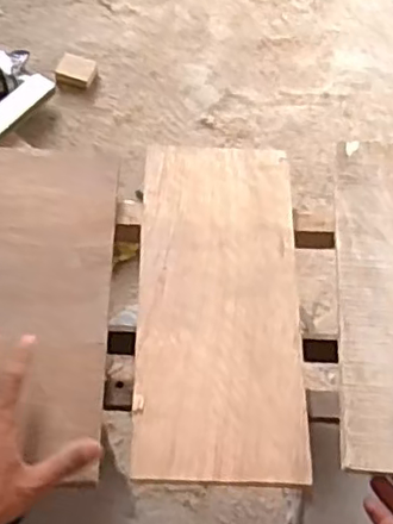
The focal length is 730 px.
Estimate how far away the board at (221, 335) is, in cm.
68.2
